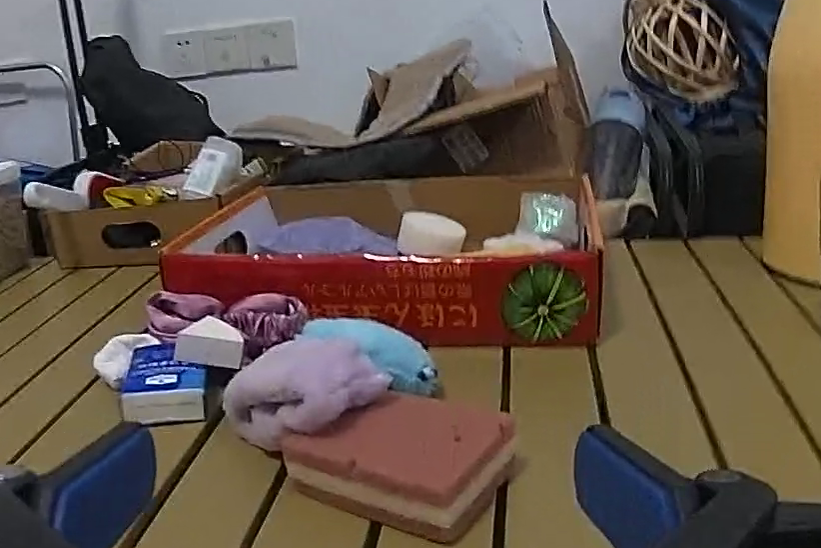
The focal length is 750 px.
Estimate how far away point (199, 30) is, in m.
1.293
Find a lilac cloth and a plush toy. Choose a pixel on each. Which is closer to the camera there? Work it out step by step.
Lilac cloth: at (302, 383), depth ≈ 36.8 cm
Plush toy: at (402, 356), depth ≈ 42.4 cm
Comparison: 36.8 < 42.4
Answer: lilac cloth
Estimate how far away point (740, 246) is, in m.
0.649
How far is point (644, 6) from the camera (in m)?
1.036
